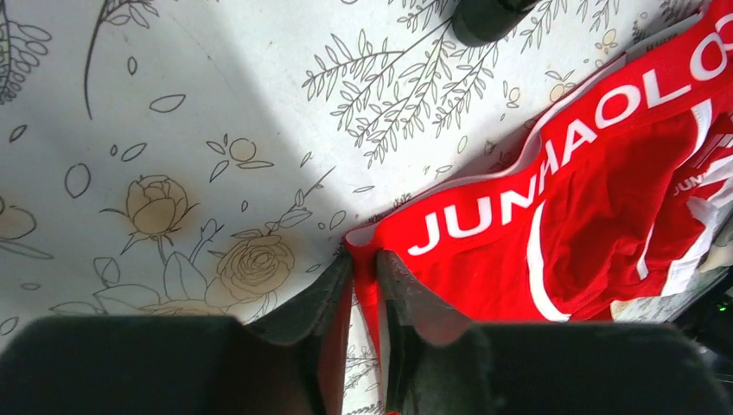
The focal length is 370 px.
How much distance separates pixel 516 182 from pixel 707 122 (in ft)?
0.358

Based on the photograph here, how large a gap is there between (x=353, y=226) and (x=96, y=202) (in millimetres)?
82

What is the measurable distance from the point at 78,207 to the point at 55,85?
1.24 inches

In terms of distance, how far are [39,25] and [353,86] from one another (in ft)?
0.255

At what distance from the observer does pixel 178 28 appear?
0.301 feet

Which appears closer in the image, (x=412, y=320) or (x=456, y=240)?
(x=412, y=320)

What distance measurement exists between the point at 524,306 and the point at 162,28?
0.659 feet

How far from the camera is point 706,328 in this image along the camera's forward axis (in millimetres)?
425

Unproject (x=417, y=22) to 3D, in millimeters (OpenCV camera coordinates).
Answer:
(16, -61, 119)

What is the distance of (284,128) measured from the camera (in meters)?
0.116

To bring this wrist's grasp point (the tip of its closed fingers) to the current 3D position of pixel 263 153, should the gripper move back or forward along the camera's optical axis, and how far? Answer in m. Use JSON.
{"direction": "back", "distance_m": 0.033}

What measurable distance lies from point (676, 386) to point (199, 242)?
120 mm

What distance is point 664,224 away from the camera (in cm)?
21.5

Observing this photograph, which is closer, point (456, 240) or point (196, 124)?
point (196, 124)

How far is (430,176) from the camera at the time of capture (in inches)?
6.00

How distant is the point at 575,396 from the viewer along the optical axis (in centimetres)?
2.9

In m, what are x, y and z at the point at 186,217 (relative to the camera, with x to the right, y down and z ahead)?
(-0.056, 0.002, 0.114)

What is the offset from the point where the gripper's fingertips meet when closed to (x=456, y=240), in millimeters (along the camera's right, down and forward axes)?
(41, -6, 14)

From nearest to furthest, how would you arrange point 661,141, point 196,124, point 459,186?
point 196,124 → point 459,186 → point 661,141

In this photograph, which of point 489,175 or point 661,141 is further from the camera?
point 661,141

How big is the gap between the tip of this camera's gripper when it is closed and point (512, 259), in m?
0.081

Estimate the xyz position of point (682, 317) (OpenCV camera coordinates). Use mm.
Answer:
(365, 124, 427)

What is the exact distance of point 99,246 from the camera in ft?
0.347

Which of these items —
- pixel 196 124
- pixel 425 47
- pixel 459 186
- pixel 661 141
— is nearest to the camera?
pixel 196 124

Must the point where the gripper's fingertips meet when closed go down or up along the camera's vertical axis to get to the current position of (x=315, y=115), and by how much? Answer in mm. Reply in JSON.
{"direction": "up", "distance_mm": 49}

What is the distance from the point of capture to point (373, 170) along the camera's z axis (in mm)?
138

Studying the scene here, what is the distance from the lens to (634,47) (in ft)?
0.564
